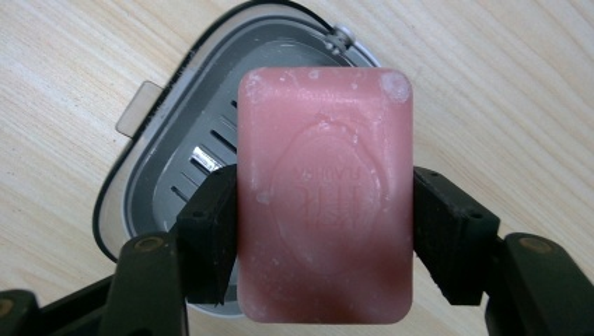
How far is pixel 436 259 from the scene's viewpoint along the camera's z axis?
0.079 metres

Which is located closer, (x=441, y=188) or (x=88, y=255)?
(x=441, y=188)

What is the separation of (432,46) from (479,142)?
0.203 feet

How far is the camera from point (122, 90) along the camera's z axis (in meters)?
0.161

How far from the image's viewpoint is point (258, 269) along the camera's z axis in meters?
0.086

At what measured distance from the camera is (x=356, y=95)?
0.082 m

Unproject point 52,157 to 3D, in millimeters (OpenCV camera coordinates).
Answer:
(-134, -6, 166)

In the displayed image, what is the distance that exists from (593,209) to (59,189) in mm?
319

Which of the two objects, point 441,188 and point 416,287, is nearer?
point 441,188

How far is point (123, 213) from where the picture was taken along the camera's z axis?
0.132 meters

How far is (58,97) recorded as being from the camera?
0.160 metres

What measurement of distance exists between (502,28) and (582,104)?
6.7 cm

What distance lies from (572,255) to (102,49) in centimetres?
30.4

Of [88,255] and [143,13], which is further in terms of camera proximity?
[88,255]

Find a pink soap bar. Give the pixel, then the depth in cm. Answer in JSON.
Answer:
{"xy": [324, 192], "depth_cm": 8.4}

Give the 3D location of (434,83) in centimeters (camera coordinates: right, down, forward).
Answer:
(7.7, -4.8, 16.8)

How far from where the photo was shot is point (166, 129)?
129 mm

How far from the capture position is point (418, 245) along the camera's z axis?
0.289 feet
